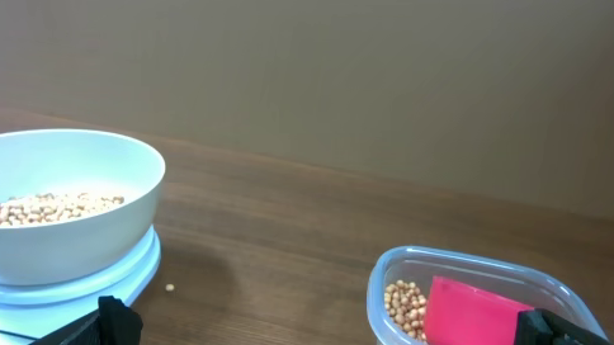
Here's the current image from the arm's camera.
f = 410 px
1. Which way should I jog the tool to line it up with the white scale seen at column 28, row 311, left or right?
Left.
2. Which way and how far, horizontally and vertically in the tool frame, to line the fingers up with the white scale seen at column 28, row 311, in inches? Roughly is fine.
Left: 8 in, then down: 5 in.
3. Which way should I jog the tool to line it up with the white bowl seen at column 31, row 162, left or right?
Left.
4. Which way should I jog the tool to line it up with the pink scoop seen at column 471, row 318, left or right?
Right.
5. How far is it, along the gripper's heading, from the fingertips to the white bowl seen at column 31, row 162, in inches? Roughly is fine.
10 in.
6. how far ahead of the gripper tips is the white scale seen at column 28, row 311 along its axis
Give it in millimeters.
147 mm.
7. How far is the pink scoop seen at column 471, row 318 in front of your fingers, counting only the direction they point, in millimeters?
134 mm.
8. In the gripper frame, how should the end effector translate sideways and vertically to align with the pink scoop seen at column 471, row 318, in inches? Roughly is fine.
Right: 4 in, then down: 5 in.
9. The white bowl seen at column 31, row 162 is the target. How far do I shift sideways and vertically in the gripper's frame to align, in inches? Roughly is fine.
Left: 11 in, then down: 3 in.
